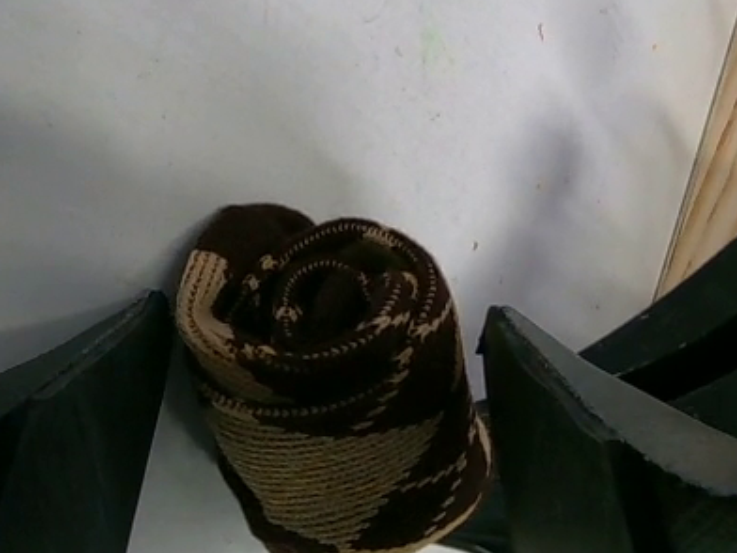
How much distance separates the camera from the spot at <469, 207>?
23.7 cm
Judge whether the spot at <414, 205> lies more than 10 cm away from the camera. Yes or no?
Yes
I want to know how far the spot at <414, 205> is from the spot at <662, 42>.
19.0 cm
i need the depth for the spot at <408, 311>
13.4 cm
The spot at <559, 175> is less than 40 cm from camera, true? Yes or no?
Yes
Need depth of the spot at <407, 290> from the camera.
13.7 cm
